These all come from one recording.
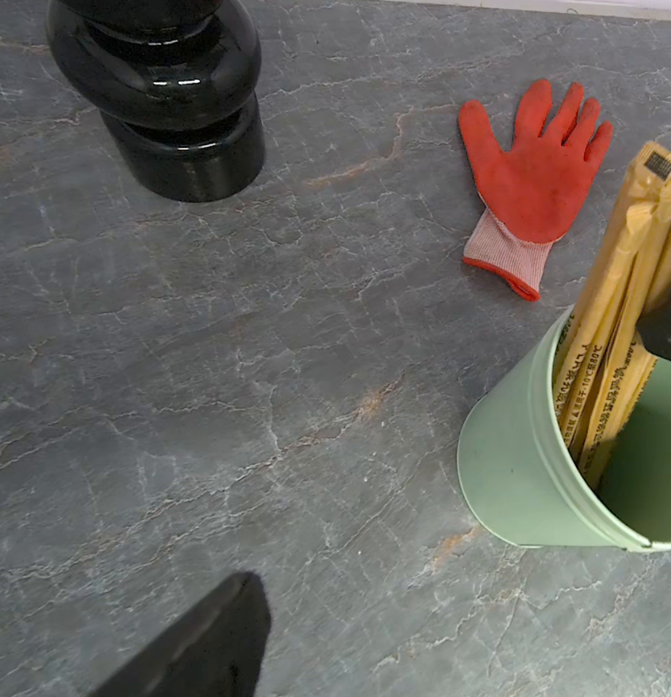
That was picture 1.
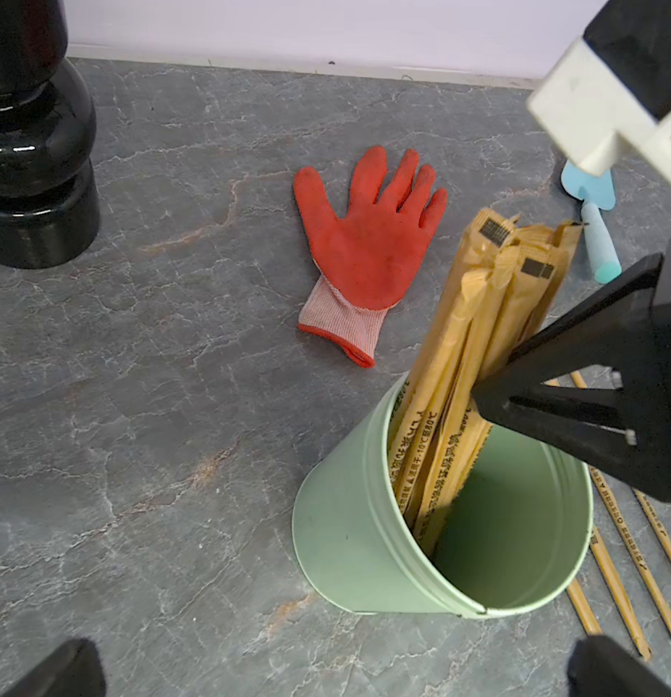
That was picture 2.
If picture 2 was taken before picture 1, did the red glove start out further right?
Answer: No.
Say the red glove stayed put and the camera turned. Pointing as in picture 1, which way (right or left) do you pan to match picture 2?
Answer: Right.
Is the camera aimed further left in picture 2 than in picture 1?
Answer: No.
